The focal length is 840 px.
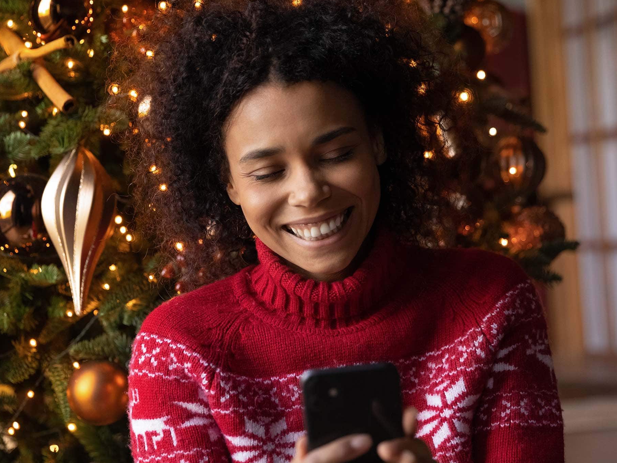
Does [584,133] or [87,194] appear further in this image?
[584,133]

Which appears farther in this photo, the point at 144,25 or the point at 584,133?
the point at 584,133

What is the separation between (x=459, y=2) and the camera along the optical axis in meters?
1.49

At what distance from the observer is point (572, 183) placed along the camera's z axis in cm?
431

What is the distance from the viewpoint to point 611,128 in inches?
159

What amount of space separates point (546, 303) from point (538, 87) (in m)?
1.15

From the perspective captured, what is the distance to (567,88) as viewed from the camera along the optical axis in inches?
171

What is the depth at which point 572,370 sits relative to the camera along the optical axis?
4.05 meters

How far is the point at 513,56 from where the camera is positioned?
14.6 ft

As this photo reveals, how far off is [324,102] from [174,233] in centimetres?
34

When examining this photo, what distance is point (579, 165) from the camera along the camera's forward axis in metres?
4.29

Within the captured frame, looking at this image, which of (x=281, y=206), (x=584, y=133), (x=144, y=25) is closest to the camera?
(x=281, y=206)

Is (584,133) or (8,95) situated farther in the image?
(584,133)

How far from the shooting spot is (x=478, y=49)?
1551 millimetres

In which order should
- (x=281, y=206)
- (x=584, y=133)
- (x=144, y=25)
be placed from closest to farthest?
(x=281, y=206)
(x=144, y=25)
(x=584, y=133)

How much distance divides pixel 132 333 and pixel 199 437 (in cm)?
45

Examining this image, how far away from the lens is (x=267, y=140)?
34.7 inches

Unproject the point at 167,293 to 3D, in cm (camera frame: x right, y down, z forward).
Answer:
(-22, 10, 129)

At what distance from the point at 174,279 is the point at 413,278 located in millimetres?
409

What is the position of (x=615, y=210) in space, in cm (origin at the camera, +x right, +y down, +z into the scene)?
(150, -10, 407)

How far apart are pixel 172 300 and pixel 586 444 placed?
2004 mm

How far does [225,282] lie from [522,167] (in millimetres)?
783

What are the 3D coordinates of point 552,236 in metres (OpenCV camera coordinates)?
(0.46, 0.01, 1.57)
